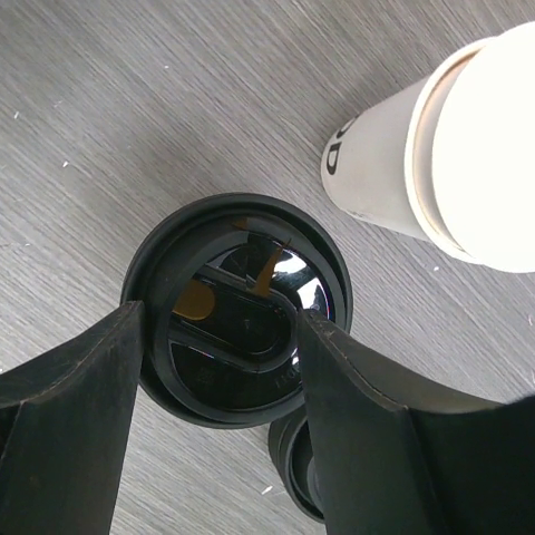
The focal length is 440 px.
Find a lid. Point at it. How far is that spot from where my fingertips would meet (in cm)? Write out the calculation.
Where the fingertips would meet: at (218, 319), depth: about 14.9 cm
Lid: at (506, 142), depth: about 15.3 cm
Forward = object depth - fingertip depth = 15.3 - 14.9 = 0.4 cm
Right of the fingertips: about 10.2 cm
Down from the fingertips: about -6.2 cm
Straight-line distance = sqrt(forward^2 + right^2 + down^2) = sqrt(0.4^2 + 10.2^2 + (-6.2)^2) = 11.9 cm
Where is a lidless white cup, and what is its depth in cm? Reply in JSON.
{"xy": [464, 164], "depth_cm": 15.1}
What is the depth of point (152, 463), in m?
0.283
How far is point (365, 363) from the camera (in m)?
0.093
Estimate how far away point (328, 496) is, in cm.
10.4
